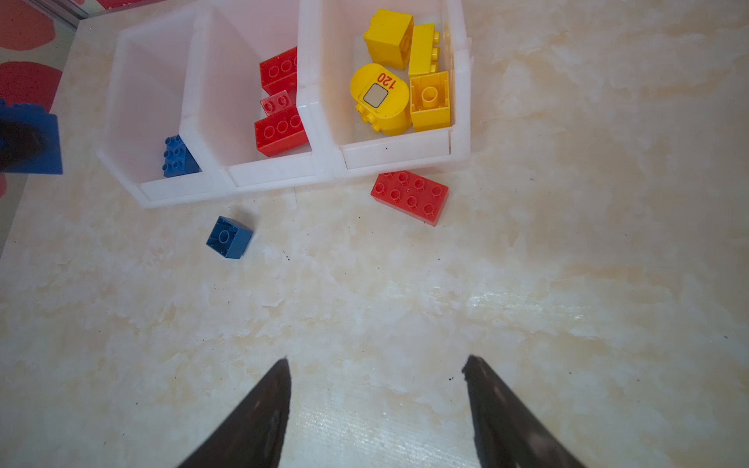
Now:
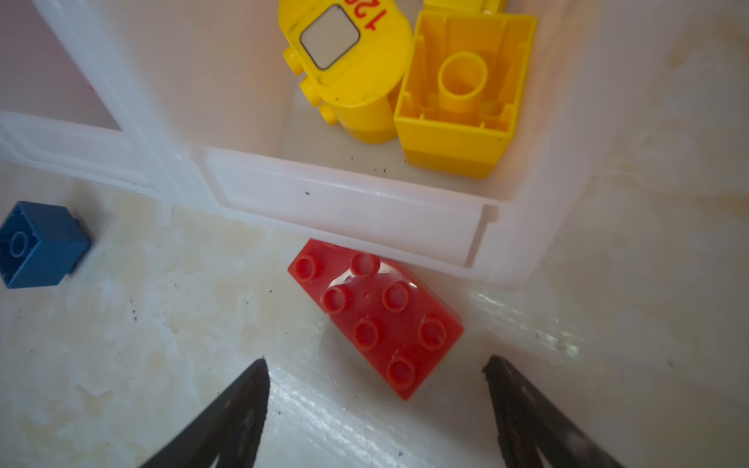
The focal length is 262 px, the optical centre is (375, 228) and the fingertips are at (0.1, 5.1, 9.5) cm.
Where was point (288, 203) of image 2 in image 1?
[377, 156]
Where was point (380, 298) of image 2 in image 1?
[412, 187]
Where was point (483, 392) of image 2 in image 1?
[465, 216]
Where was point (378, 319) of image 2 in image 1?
[414, 194]
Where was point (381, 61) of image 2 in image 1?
[398, 98]
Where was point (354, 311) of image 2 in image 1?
[404, 196]
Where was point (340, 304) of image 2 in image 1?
[398, 195]
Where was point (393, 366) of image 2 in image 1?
[425, 208]
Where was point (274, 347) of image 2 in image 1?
[368, 241]
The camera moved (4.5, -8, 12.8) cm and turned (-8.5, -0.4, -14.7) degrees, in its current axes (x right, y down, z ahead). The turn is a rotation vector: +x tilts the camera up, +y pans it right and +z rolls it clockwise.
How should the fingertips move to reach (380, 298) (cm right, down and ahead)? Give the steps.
In image 1: (412, 187)
Lens distortion: small, but non-square pixels can throw off triangulation
Estimated depth ≈ 9.4 cm
Right of the camera = (x - centre x) * depth / focal length = (380 - 375) * 9.4 / 262 = 0.2 cm
Down from the camera = (y - centre y) * depth / focal length = (298 - 228) * 9.4 / 262 = 2.5 cm
From the fingertips = (right, down, depth) - fingertips = (0.2, 2.5, 9.4) - (0.1, 5.1, 9.5) = (0.1, -2.6, -0.1) cm
Between the fingers? no
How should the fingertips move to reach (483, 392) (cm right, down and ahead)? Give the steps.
In image 1: (465, 216)
Lens distortion: small
With the camera's turn undone = (465, 216) rotated by (8.5, 0.4, 14.7) degrees = (473, 201)
Parallax in y = 201 - 392 = -191 px
Pixels from centre = 201 - 228 = -27 px
Depth = (focal length * move down - pixels from centre * move ahead) / parallax = (262 * (-8) - (-27) * 12.8) / (-191) = (-2096 - (-345.6)) / (-191) = -1750.4 / (-191) = 9.2 cm
Right of the camera ≈ 3.8 cm
Down from the camera ≈ 5.4 cm
From the fingertips = (right, down, depth) - fingertips = (3.8, 5.4, 9.2) - (0.1, 5.1, 9.5) = (3.7, 0.3, -0.3) cm
Between the fingers? maybe
